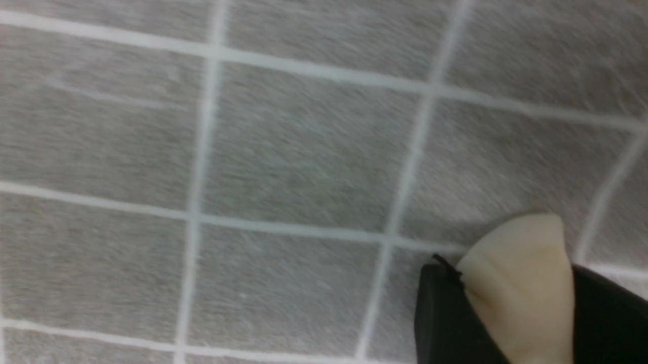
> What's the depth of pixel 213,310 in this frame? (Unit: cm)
12.0
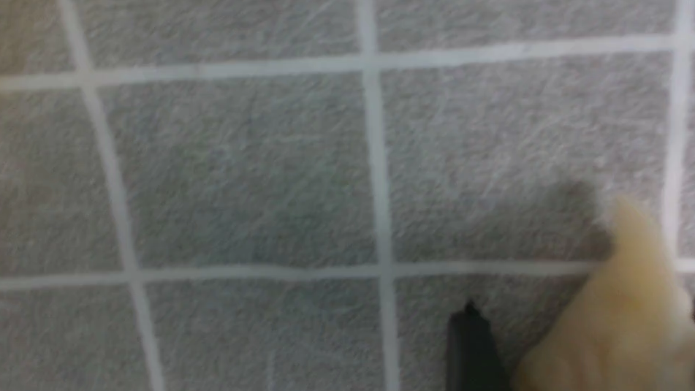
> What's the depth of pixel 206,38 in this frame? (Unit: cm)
11.0
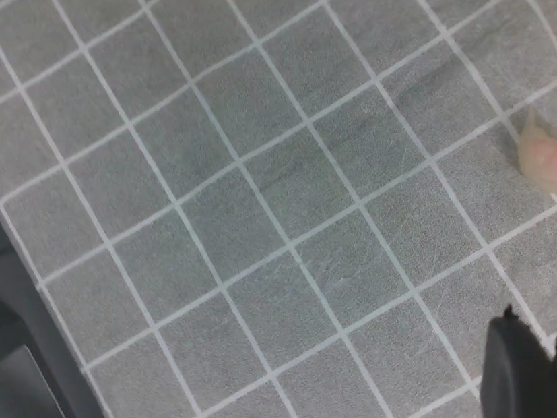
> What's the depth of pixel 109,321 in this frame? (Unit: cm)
30.1
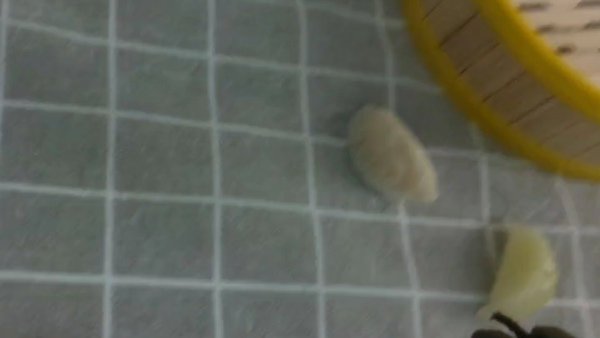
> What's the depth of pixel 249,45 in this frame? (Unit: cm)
38.2
